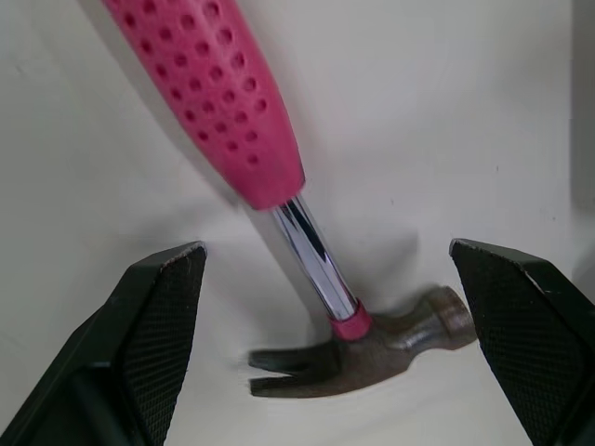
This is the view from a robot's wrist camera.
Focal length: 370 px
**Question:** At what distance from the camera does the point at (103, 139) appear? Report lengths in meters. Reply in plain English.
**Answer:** In this image, the depth of the point at (103, 139) is roughly 0.081 meters.

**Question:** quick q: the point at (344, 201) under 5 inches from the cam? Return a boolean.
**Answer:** True

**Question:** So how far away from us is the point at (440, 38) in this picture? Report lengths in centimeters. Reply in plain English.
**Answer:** Seen from the camera, the point at (440, 38) lies at a depth of 8.2 centimeters.

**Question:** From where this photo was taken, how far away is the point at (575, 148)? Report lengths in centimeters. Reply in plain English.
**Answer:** Measured from the camera, the point at (575, 148) is 10.2 centimeters away.

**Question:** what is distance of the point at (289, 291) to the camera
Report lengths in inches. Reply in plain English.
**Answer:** The distance between the lens and the point at (289, 291) is 4.4 inches.

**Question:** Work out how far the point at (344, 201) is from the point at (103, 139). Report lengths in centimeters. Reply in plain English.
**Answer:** In the real scene, the point at (344, 201) and the point at (103, 139) are separated by 6.0 centimeters, point to point.

